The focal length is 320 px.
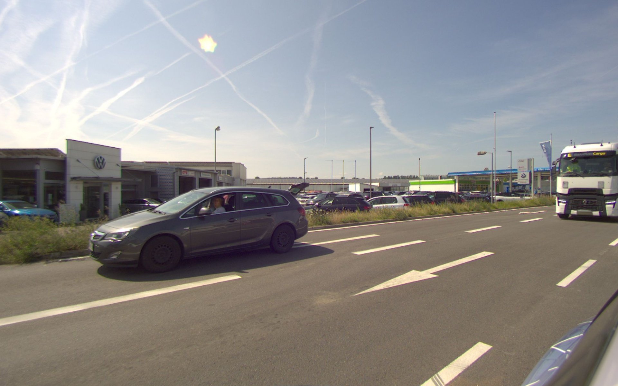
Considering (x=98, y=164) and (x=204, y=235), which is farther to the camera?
(x=98, y=164)

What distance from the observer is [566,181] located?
16444 mm

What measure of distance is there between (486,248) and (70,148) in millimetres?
22833

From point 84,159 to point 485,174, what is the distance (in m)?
79.6

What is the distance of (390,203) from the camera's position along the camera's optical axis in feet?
62.0

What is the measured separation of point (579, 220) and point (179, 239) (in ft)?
60.1

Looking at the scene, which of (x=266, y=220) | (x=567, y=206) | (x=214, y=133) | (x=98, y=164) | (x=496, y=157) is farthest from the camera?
(x=214, y=133)

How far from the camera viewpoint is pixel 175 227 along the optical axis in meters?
5.71

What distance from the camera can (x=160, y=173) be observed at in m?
32.0

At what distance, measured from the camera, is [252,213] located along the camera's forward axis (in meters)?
6.86

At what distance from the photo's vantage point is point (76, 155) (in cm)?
2029

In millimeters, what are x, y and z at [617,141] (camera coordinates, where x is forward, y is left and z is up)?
(16241, -15913, 2341)

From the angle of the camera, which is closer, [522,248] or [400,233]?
[522,248]

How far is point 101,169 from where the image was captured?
2225 centimetres

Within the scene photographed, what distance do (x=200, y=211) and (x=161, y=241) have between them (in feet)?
2.84

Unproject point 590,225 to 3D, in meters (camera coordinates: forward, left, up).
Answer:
(13.44, -12.01, -1.45)

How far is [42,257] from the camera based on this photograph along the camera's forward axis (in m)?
6.52

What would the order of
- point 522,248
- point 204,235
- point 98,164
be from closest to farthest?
point 204,235 < point 522,248 < point 98,164

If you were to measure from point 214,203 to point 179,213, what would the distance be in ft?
2.31

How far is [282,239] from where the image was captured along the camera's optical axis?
24.0 feet

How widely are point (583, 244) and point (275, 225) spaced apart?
330 inches

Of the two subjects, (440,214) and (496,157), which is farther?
(496,157)

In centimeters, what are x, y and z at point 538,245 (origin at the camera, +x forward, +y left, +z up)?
(841, -614, -143)
